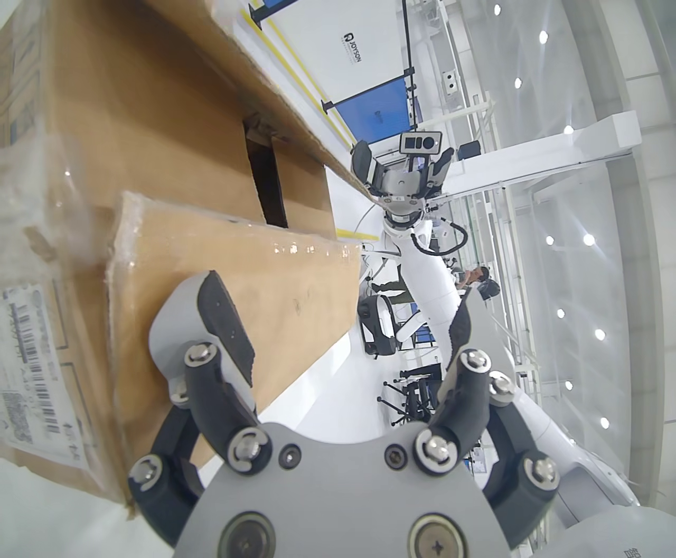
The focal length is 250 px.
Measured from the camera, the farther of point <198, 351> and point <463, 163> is point <463, 163>.
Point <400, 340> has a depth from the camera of 3.0 m.
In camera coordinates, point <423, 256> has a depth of 0.5 m.
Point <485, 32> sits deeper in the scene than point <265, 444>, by 5.0 m.
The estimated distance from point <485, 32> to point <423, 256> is 7.7 m.
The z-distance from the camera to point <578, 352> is 5.4 m.
